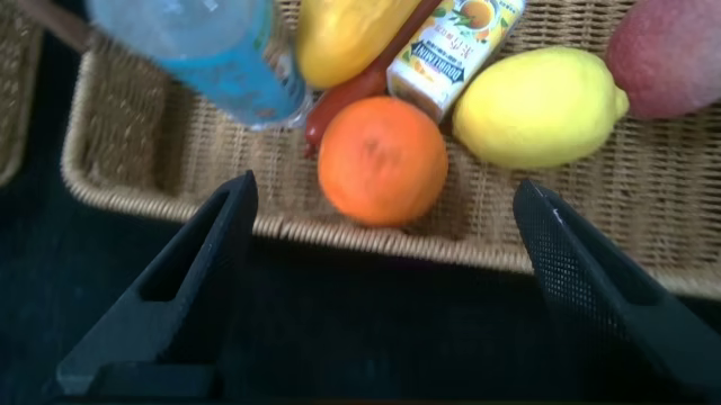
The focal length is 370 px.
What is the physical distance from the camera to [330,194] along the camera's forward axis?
19.4 cm

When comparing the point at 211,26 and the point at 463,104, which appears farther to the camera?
the point at 463,104

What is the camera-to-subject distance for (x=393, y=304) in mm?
243

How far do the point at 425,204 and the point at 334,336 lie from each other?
11.6cm

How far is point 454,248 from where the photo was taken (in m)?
0.179

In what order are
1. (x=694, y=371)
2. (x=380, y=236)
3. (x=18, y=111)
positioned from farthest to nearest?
(x=18, y=111)
(x=380, y=236)
(x=694, y=371)

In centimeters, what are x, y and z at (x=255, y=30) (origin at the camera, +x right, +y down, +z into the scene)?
(-4.4, -7.5, 15.5)

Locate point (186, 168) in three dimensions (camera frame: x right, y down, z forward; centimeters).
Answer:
(-12.5, -2.8, 26.6)

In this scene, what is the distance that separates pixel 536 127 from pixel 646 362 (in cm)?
13.9

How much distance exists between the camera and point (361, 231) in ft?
0.614

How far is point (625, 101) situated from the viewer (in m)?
0.192

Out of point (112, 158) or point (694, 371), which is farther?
point (112, 158)

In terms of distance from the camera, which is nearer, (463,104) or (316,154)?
(463,104)

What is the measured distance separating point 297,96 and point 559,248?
172mm

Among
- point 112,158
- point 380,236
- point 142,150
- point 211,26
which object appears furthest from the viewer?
point 142,150

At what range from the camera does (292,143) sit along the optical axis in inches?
10.16

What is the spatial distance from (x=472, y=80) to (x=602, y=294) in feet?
0.522

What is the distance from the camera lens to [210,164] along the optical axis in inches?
10.40

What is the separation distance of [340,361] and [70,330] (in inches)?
8.01

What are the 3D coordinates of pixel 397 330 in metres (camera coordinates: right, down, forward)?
(0.026, 0.082, 0.242)

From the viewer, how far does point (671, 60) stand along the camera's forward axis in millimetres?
178

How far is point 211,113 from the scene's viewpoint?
10.52 inches

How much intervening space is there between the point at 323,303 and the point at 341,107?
12.9 centimetres
